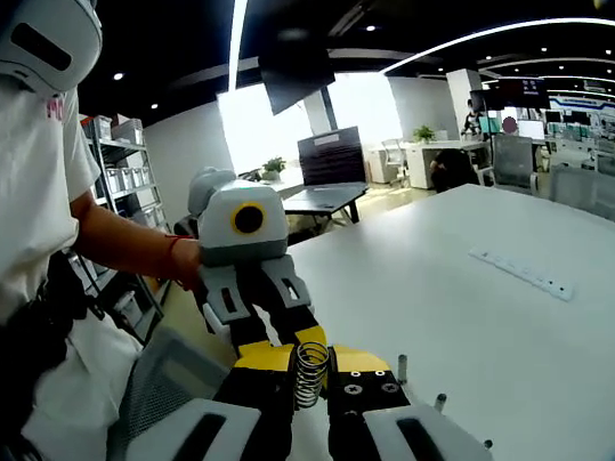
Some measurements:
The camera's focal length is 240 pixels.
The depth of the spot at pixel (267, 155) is 409.9 cm.
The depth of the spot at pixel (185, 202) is 383.4 cm.
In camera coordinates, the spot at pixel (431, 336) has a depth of 33.0 cm.
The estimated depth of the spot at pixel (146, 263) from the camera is 25.4 cm.
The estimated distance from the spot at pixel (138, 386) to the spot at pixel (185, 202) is 417.6 cm.
